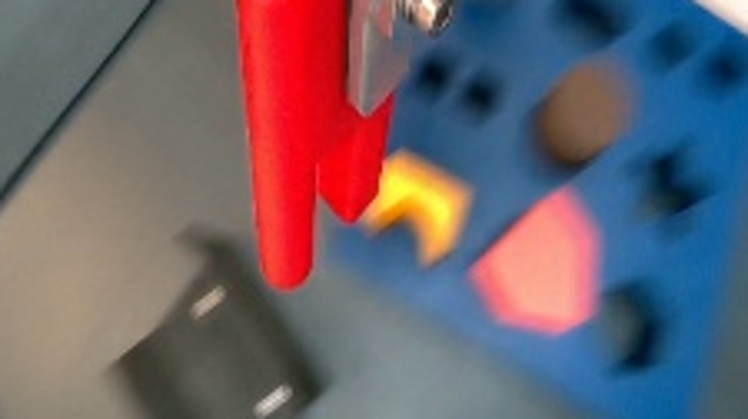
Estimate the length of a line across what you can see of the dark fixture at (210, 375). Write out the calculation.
True size ~ 11.4 cm
Edges: (145, 415), (284, 331)
Size in the image = sqrt((284 - 145)**2 + (415 - 331)**2) = 162 px
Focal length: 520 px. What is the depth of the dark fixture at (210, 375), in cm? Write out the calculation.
Distance from the camera = focal length * true size / size in the image = 520 * 11.4 / 162 = 36.6 cm
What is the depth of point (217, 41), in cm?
45.0
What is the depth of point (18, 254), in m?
0.449
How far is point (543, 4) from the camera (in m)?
0.356
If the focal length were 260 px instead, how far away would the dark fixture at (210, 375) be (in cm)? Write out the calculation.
Distance from the camera = focal length * true size / size in the image = 260 * 11.4 / 162 = 18.3 cm
